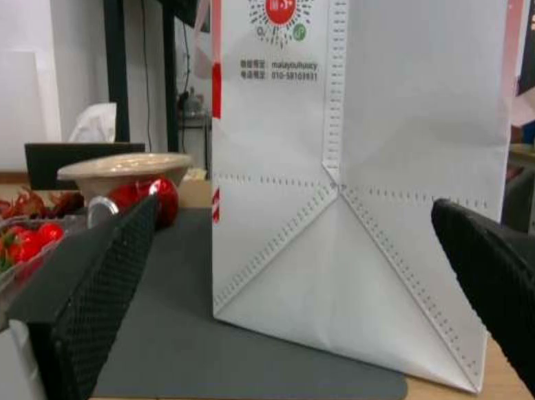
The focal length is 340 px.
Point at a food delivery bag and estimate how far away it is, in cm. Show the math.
Position in the image: (359, 149)
Endpoints: (212, 168), (505, 168)
Span in pixels = 505 - 212 = 293 px
Actual span: about 19.5 cm
Depth = focal length * actual span / span in pixels = 340 * 19.5 / 293 = 22.6 cm
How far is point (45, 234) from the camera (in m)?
0.390
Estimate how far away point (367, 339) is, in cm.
23.4
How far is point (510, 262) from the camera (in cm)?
8.3
